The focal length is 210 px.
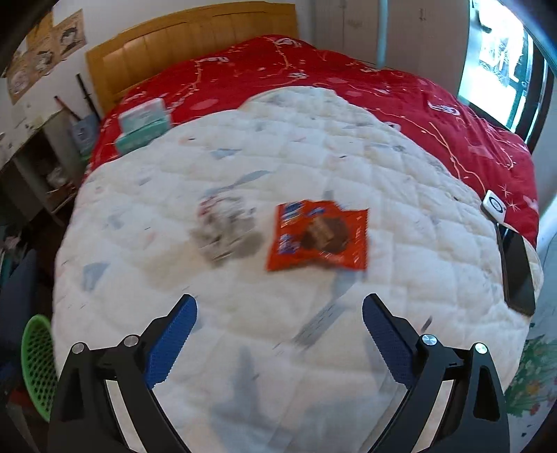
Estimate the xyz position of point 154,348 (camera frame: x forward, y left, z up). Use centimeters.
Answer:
(6.3, 4.7, -4.2)

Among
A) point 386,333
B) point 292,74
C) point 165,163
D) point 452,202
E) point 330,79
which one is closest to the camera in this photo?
point 386,333

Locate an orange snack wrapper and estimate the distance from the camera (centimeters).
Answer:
(319,235), 19.4 centimeters

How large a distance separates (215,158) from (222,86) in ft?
2.12

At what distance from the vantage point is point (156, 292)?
19.4 cm

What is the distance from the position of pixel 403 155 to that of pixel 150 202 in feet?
1.44

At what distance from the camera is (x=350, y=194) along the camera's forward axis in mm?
262

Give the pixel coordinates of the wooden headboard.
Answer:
[181,38]

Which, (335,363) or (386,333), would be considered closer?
(386,333)

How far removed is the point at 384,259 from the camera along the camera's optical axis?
0.633 feet

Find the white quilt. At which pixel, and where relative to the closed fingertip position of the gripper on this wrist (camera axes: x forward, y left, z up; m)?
[279,157], offset (0.191, -0.001, 0.161)

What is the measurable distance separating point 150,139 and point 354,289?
1.782 ft

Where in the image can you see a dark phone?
(519, 272)

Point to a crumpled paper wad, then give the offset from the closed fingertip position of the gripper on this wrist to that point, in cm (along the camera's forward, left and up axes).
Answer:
(226,230), offset (11.2, 6.0, 4.4)

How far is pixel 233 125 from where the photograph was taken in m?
0.41

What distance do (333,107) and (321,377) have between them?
56.6 cm

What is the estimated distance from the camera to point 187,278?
207 mm

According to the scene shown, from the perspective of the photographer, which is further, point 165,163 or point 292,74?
point 292,74

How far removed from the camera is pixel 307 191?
0.27 m

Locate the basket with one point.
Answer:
(37, 362)

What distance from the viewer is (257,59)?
3.392ft

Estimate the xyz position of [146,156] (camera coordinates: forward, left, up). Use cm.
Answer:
(36.2, 27.4, 16.7)

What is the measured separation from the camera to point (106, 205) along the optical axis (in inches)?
10.89
